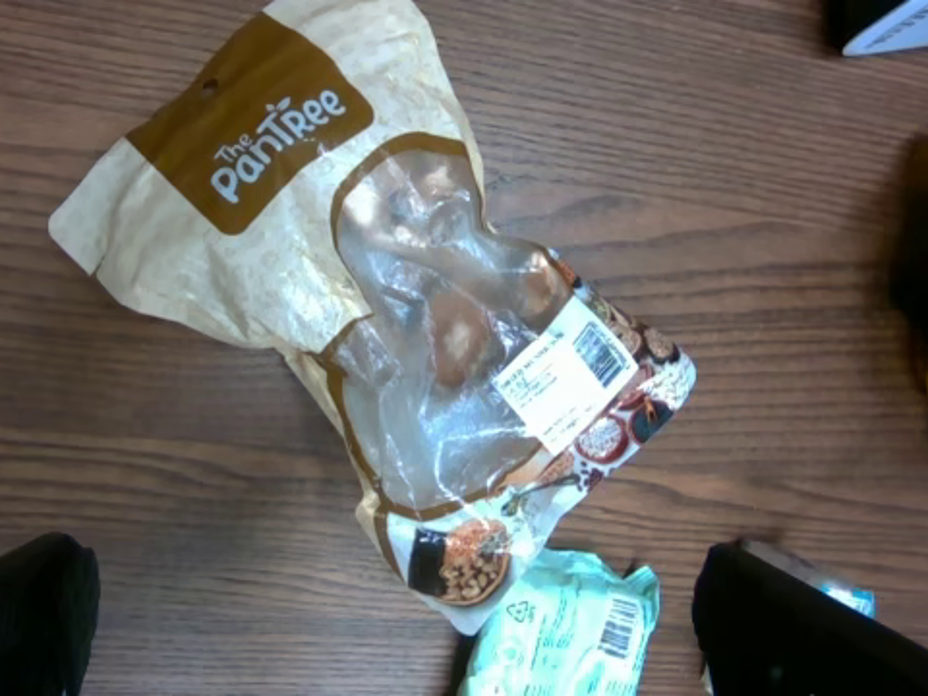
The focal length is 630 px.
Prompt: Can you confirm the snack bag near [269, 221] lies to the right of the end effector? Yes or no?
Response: No.

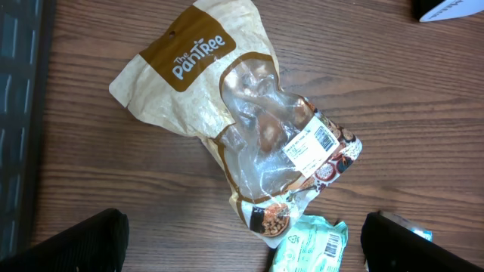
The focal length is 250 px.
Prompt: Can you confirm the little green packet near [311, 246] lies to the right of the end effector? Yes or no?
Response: Yes.

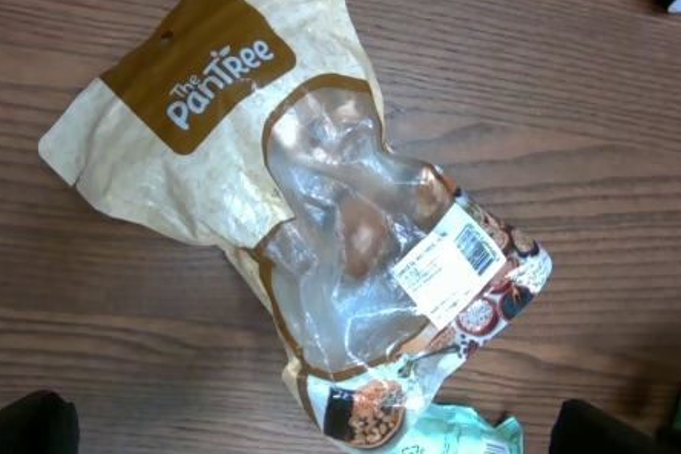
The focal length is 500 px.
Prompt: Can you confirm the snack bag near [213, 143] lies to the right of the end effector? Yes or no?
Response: No.

